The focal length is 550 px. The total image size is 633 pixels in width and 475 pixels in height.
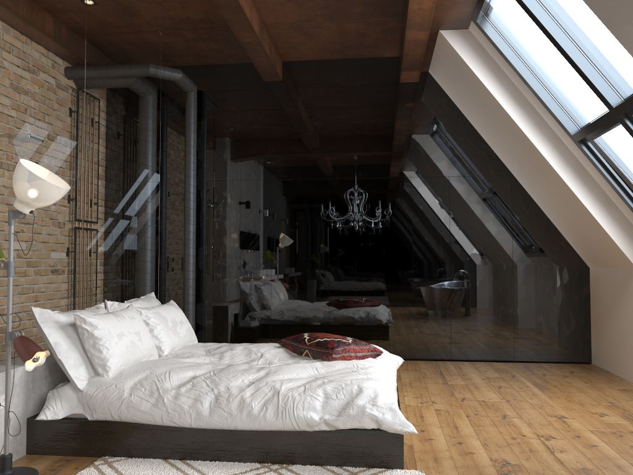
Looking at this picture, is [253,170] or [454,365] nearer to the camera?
[454,365]

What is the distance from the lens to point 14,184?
8.64 ft

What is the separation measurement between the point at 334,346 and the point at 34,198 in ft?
6.75

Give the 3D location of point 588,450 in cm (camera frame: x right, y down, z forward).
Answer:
(154, 121, 311)

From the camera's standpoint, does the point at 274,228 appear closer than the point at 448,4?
No

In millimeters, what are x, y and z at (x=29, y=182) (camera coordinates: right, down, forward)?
(-1359, -262, 2595)

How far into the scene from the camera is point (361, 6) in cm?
493

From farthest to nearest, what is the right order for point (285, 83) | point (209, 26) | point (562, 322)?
point (285, 83), point (562, 322), point (209, 26)

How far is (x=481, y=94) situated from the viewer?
16.9ft

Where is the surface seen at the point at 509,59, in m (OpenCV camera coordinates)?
(1.64, -1.51, 4.66)

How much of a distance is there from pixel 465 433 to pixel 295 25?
13.0 feet

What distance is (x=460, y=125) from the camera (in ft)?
19.8

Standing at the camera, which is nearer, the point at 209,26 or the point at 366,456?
the point at 366,456

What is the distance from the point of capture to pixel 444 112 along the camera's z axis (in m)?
6.05

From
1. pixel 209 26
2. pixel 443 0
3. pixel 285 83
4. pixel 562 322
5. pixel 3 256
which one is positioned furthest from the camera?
pixel 285 83

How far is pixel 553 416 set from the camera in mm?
3795

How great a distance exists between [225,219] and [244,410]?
3.61 meters

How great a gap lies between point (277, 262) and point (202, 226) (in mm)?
969

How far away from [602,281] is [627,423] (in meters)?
2.18

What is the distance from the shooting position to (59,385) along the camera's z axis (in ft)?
10.6

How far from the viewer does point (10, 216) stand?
2712 mm

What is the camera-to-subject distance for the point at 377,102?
614 centimetres

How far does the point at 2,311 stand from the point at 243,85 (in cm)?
396
